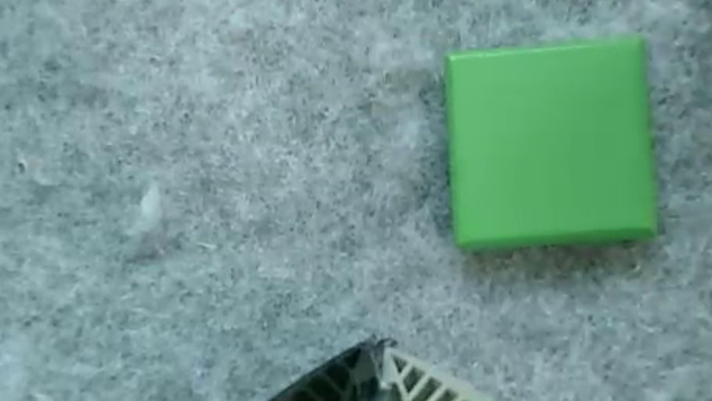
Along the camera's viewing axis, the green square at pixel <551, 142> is 12.2 cm out.
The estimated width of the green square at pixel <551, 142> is 3.5 cm.
